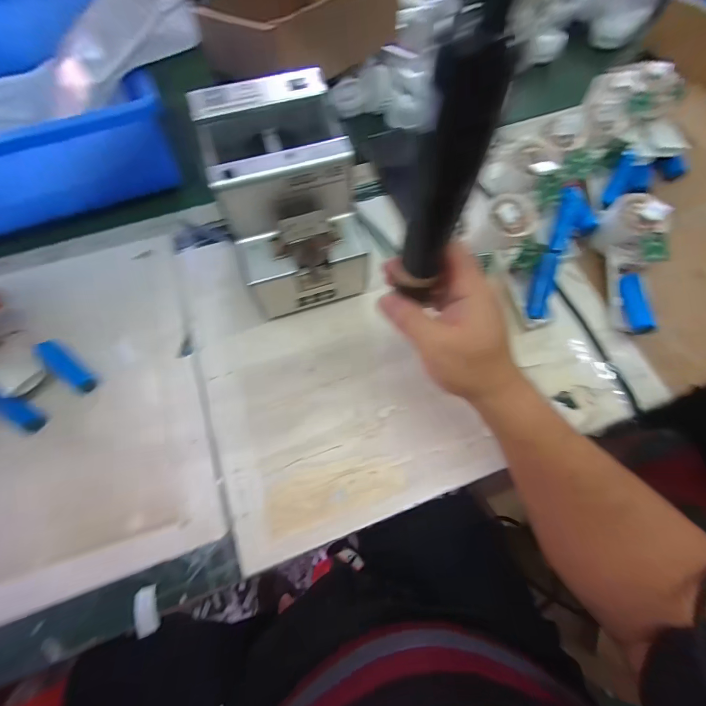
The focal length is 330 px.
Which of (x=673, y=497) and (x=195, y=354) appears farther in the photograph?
(x=673, y=497)

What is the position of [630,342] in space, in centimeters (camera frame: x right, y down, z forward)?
(31.9, -1.2, 37.7)

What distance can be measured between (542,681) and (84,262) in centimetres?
64.1

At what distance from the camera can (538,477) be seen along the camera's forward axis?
10.32 inches

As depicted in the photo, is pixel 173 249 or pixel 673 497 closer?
pixel 173 249

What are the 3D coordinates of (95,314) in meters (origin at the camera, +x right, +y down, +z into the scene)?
(-0.299, -0.045, 0.380)

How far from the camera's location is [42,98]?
1.550 ft

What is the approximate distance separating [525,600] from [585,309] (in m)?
0.355

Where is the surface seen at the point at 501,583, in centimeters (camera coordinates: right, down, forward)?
(18.2, 28.2, 40.2)

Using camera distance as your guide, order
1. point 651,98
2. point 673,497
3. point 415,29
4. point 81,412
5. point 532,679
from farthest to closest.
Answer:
point 673,497 > point 415,29 > point 651,98 > point 81,412 > point 532,679

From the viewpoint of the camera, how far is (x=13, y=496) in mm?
321

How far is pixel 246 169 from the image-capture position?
27.7 centimetres

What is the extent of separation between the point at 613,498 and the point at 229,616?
1.006 metres

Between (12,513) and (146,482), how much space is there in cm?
12.4

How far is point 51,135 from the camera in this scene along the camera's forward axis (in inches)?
14.22

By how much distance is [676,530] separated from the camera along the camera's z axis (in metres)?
0.229

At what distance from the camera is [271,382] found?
37.0 cm

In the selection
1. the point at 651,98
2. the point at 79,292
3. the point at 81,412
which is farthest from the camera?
the point at 651,98

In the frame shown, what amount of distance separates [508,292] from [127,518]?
46.7 centimetres

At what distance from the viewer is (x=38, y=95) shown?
468mm

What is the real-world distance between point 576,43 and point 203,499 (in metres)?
0.982

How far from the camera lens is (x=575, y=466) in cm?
24.4
